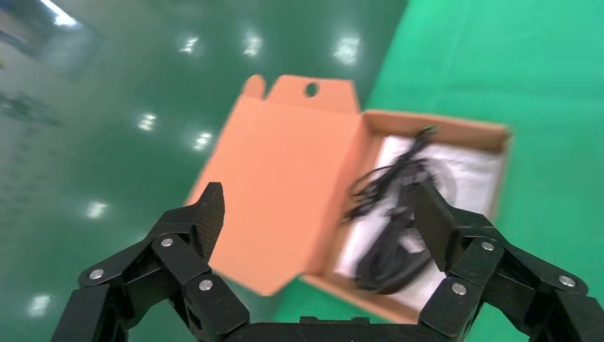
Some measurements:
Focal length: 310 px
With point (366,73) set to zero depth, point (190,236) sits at -0.364 meters.
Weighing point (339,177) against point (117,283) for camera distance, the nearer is point (117,283).
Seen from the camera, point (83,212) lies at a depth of 0.702 meters.
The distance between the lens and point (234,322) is 0.074 meters.
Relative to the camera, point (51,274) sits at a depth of 0.682 meters.
